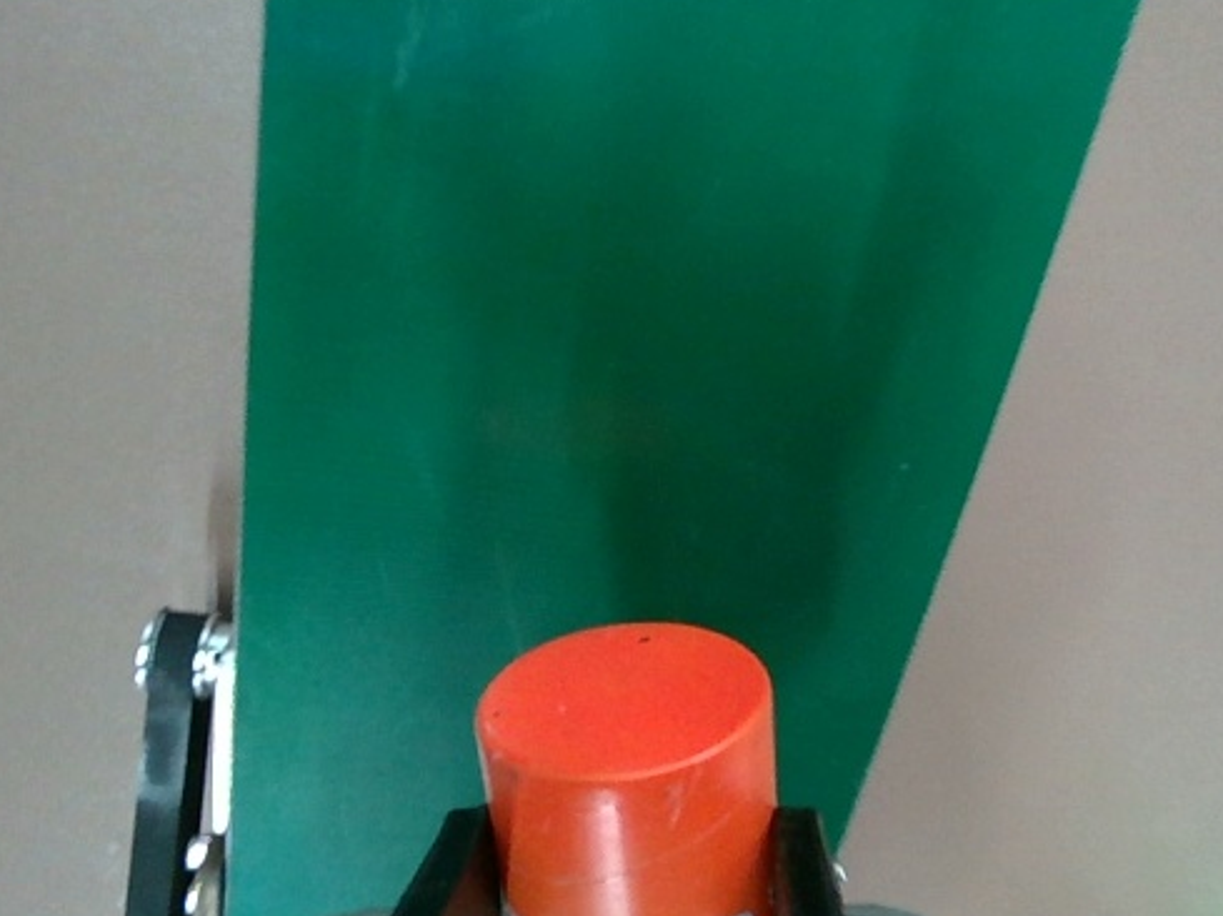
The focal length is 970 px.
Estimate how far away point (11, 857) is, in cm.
29.2
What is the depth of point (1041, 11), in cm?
17.2
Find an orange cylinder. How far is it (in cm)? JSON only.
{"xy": [624, 734], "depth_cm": 14.0}
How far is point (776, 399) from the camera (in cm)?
19.3
